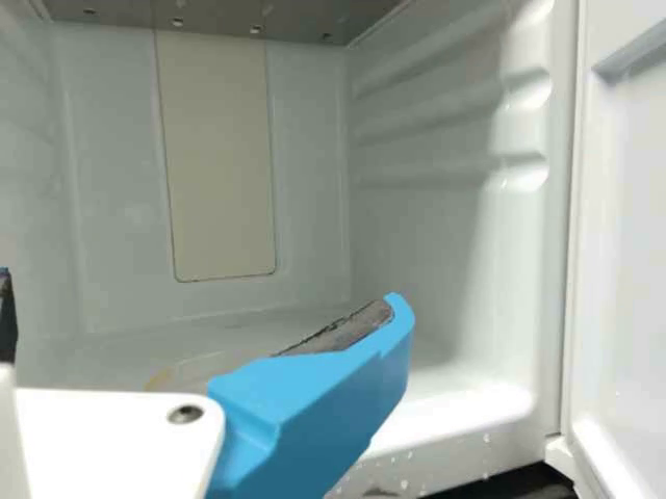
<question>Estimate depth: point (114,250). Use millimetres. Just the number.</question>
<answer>411</answer>
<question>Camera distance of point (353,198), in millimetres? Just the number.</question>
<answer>473</answer>
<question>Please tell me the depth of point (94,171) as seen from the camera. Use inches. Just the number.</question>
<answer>16</answer>
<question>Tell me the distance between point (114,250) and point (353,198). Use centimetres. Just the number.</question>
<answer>23</answer>
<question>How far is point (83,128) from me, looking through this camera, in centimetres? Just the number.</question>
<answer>39</answer>
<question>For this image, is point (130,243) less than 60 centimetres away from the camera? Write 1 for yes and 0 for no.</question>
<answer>1</answer>
